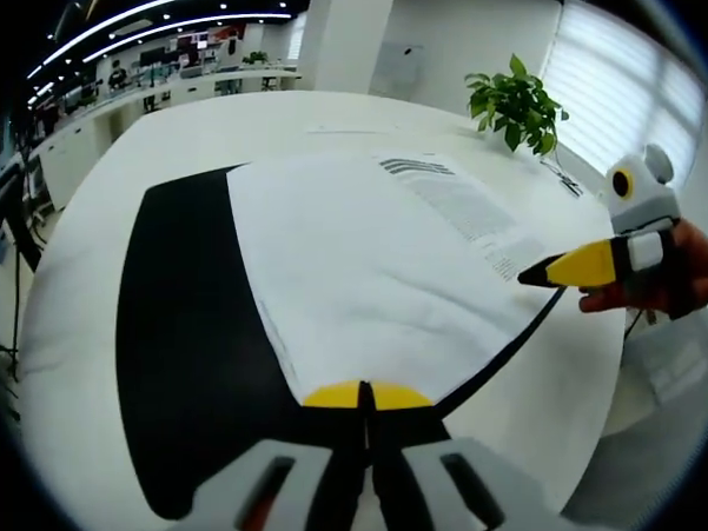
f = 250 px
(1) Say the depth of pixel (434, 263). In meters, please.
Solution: 0.191m.
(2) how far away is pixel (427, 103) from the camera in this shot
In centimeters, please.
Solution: 246.8cm.
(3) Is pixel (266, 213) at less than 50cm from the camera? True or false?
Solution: True.
